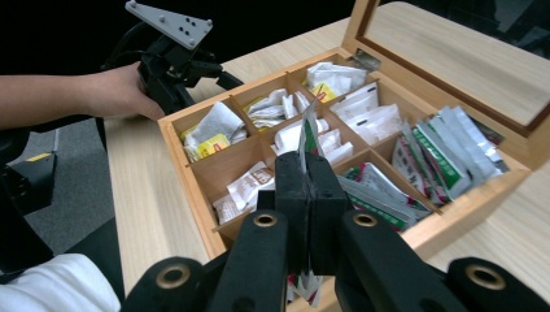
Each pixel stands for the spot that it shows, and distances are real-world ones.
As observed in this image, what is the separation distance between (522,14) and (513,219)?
151.1cm

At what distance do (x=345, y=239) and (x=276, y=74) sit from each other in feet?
0.901

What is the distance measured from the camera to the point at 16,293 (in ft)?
0.899

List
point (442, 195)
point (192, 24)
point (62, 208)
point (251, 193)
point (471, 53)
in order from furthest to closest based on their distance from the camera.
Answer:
point (62, 208)
point (471, 53)
point (192, 24)
point (251, 193)
point (442, 195)

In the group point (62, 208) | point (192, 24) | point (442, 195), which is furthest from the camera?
point (62, 208)

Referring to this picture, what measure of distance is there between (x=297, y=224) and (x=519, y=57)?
50.6cm

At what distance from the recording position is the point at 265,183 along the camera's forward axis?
23.8 cm

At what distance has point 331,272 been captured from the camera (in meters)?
0.083

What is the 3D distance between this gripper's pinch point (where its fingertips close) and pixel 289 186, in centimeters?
2.7

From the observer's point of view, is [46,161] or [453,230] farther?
[46,161]

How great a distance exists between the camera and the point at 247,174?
0.273m

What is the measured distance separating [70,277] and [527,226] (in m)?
0.458

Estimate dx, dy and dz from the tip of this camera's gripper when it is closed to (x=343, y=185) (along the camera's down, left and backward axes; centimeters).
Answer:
(1.2, -4.1, -9.2)

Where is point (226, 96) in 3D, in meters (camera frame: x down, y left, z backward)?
(-0.064, 0.051, -0.303)

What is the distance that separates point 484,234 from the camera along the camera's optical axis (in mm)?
249

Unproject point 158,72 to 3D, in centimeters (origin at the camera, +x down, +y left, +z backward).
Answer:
(-9.7, 13.3, -32.4)

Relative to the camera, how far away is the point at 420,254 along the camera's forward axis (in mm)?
200

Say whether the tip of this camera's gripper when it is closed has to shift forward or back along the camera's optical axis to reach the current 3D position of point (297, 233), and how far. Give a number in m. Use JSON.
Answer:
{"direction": "back", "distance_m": 0.031}

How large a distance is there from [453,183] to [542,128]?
2.78 inches

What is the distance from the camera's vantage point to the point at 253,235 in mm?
66

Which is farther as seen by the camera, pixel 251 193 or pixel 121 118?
pixel 121 118

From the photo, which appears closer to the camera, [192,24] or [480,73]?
[192,24]

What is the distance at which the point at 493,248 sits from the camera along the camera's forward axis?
0.241m

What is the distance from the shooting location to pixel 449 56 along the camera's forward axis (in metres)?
0.427

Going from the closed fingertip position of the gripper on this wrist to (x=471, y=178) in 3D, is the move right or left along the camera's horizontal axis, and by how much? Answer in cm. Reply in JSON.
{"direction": "right", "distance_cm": 12.5}

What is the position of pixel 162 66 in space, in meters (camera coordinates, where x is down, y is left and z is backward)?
(-0.105, 0.130, -0.327)

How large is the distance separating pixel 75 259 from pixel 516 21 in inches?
70.31
